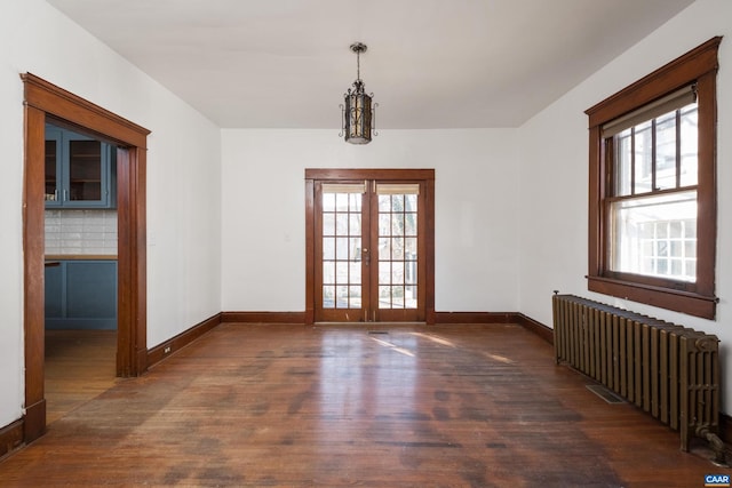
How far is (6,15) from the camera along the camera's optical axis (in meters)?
2.22

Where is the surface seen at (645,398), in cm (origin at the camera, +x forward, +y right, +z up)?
(258, 201, -111)

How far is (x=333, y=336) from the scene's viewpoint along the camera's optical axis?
16.0ft

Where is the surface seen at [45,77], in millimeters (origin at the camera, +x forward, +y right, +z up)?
(2508, -2240, 1166)

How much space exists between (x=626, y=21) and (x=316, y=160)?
3.98 meters

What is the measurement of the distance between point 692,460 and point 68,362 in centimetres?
539

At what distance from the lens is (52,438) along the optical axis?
241 cm

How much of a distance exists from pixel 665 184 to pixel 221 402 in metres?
4.04

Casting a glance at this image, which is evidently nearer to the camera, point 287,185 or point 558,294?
point 558,294

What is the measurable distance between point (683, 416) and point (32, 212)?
14.5 feet

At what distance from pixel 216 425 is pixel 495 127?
5243mm

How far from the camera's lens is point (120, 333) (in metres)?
3.47

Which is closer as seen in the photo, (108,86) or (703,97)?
(703,97)

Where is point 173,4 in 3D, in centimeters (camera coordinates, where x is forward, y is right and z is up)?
(251, -135, 168)

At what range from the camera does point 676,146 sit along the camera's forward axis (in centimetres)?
281

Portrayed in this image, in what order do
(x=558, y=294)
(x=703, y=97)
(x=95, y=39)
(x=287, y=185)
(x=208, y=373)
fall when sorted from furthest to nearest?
(x=287, y=185) → (x=558, y=294) → (x=208, y=373) → (x=95, y=39) → (x=703, y=97)

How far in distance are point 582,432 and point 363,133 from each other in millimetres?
2684

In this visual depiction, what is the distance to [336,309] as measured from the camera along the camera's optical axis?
563 cm

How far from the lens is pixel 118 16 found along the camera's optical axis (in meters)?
2.67

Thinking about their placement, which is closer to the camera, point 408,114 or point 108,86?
point 108,86

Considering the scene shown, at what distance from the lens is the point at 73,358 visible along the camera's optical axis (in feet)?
13.0

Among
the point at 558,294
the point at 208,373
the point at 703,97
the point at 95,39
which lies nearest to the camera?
the point at 703,97

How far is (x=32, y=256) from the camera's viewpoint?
94.4 inches
